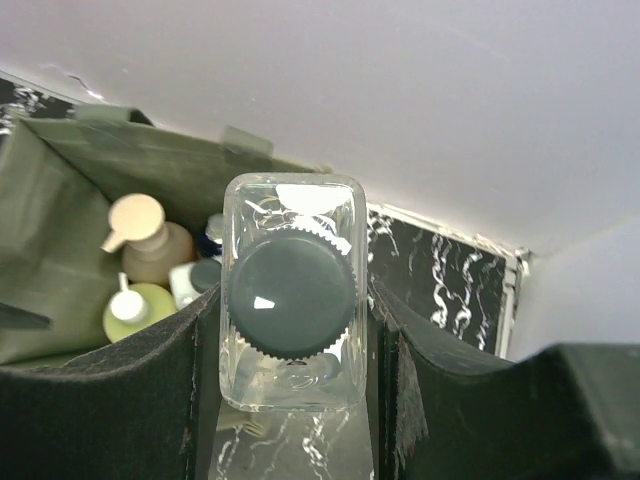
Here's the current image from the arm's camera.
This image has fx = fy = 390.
(1) What's the range from the camera to the surface at x=581, y=104? (Unit: mm) Tell me briefly.
Solution: Looks like 419 mm.
(2) What depth would a depth sensor at the camera report for the surface at x=208, y=311? (Unit: mm) Tell me briefly.
Solution: That's 107 mm.
(3) Distance of the surface at x=262, y=94 relative to the surface at x=290, y=354? (Unit: mm) Tell me briefly.
Solution: Around 485 mm, point to point.
(4) i need the depth for the surface at x=124, y=76
(Unit: mm) Tell me briefly.
Solution: I'd estimate 576 mm.
(5) Estimate how far from the lens the surface at x=424, y=245 is. (Unit: mm) Tell me briefly.
Solution: The depth is 650 mm.
(6) What's the camera's distance to the surface at x=290, y=354? (Unit: mm) Tell me briefly.
Solution: 114 mm from the camera.
(7) Report the depth value at the surface at x=394, y=411. (Unit: mm) Tell me briefly.
Solution: Roughly 91 mm.
(8) What's the z-distance of the surface at x=262, y=94 from the camera? (Unit: mm) Tell me briefly.
Solution: That's 532 mm.
